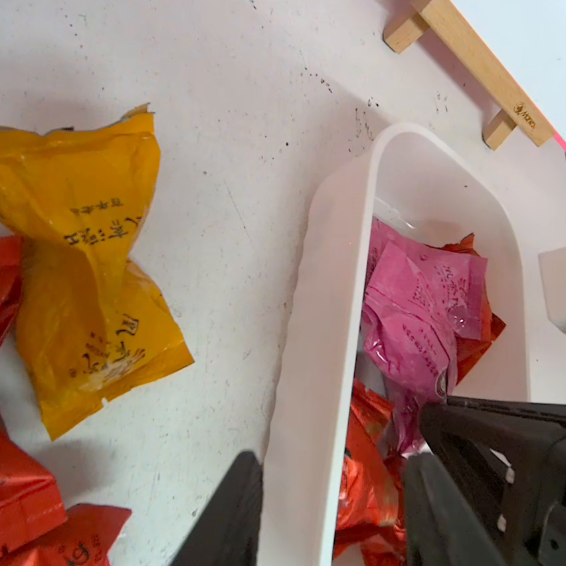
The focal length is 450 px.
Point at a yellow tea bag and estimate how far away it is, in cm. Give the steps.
Pixel: (66, 186)
Opposite edges: (55, 130), (130, 388)
Apparent size = √((130 - 55)² + (388 - 130)²) = 269 px
Real size ≈ 8.8 cm
Distance = focal length · real size / apparent size = 450 · 8.8 / 269 = 14.7 cm
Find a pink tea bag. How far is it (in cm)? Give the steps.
Pixel: (407, 329)
Opposite edges: (370, 357), (437, 297)
Apparent size = √((437 - 370)² + (357 - 297)²) = 90 px
Real size ≈ 5.3 cm
Distance = focal length · real size / apparent size = 450 · 5.3 / 90 = 26.5 cm
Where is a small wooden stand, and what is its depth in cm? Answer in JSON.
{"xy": [434, 14], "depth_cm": 32.8}
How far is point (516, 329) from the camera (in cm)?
31.0
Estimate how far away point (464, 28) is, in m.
0.341
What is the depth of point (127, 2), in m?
0.219
